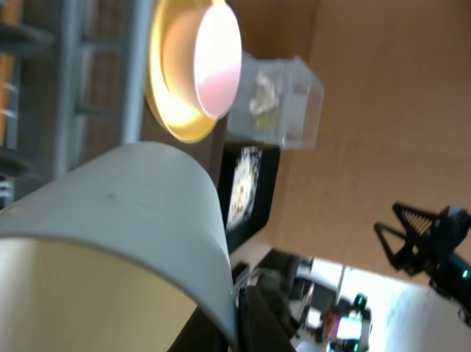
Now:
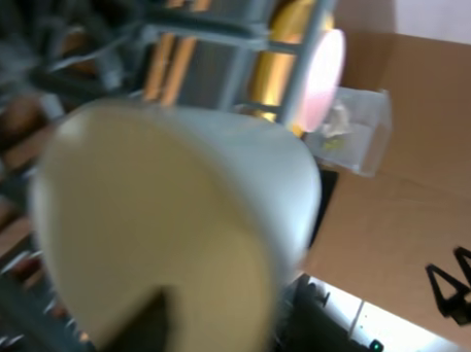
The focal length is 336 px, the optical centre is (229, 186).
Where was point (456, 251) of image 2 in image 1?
[394, 207]
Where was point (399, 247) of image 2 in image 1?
[358, 207]
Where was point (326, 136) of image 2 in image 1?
[254, 114]
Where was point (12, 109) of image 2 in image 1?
out of view
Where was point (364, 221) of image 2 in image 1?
[321, 188]
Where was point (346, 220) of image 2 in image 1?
[304, 190]
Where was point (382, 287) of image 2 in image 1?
[349, 248]
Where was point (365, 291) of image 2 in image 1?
[335, 255]
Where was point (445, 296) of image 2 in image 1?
[394, 251]
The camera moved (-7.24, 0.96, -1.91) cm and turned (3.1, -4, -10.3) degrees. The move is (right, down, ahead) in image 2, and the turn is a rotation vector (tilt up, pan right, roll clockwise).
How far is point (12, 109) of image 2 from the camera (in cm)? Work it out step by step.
Match in image 1: out of view, so can't triangulate
Depth by eye ~ 15.9 cm
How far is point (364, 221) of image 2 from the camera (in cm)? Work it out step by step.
Match in image 1: (321, 188)
Lens distortion: small
With the camera's turn undone = (321, 188) rotated by (-3.1, 4, 10.3) degrees = (343, 225)
Disparity in x = 343 - 364 = -21 px
Pixels from centre = 343 - 229 = 114 px
Depth = (focal length * move right - pixels from centre * move ahead) / disparity = (336 * (-7.24) - 114 * (-1.91)) / (-21) = (-2432.64 - (-217.74)) / (-21) = -2214.9 / (-21) = 105.5 cm
